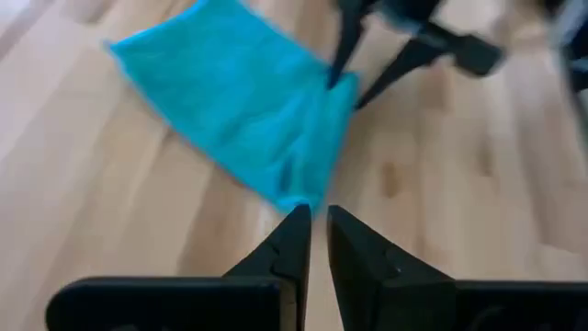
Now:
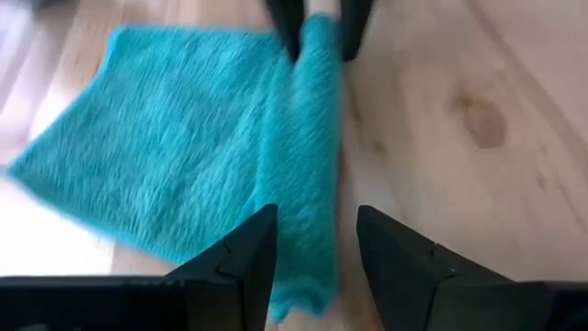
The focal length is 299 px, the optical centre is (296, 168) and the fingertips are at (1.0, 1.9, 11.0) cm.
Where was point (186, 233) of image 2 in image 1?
[241, 153]
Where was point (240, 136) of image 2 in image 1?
[284, 114]
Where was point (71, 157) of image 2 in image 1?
[161, 66]
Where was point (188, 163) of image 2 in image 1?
[244, 113]
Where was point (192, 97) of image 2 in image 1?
[259, 72]
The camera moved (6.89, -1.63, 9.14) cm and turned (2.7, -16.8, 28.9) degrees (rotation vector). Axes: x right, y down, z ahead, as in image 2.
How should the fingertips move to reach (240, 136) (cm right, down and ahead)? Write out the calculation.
Same point in image 1: (284, 114)
Lens distortion: small
Without the rotation = (284, 114) rotated by (-2.7, 16.8, -28.9) degrees = (347, 118)
Shift in x = 347 − 240 = 107 px
Pixels from centre = 347 − 296 = 51 px
Depth = (focal length × move right − pixels from centre × move ahead) ÷ shift = (299 × 6.89 − 51 × 9.14) ÷ 107 = (2060.11 − 466.14) ÷ 107 = 1593.97 ÷ 107 = 14.9 cm
Right of the camera = (x − centre x) × depth ÷ focal length = (240 − 296) × 14.9 ÷ 299 = -2.8 cm
Down from the camera = (y − centre y) × depth ÷ focal length = (136 − 168) × 14.9 ÷ 299 = -1.6 cm
From the fingertips = (right, down, depth) − fingertips = (-2.8, -1.6, 14.9) − (1.0, 1.9, 11.0) = (-3.8, -3.5, 3.9) cm
Between the fingers? no
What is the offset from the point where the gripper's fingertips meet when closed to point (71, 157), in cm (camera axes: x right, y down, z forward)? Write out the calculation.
Same point in image 1: (161, 66)
Lens distortion: small
Without the rotation = (161, 66) rotated by (-2.7, 16.8, -28.9) degrees = (229, 139)
Shift in x = 229 − 71 = 158 px
Pixels from centre = 229 − 296 = -67 px
Depth = (focal length × move right − pixels from centre × move ahead) ÷ shift = (299 × 6.89 − (-67) × 9.14) ÷ 158 = (2060.11 − (-612.38)) ÷ 158 = 2672.49 ÷ 158 = 16.9 cm
Right of the camera ≈ -12.9 cm
Down from the camera ≈ -0.6 cm
From the fingertips = (right, down, depth) − fingertips = (-12.9, -0.6, 16.9) − (1.0, 1.9, 11.0) = (-13.9, -2.5, 5.9) cm
Between the fingers? no
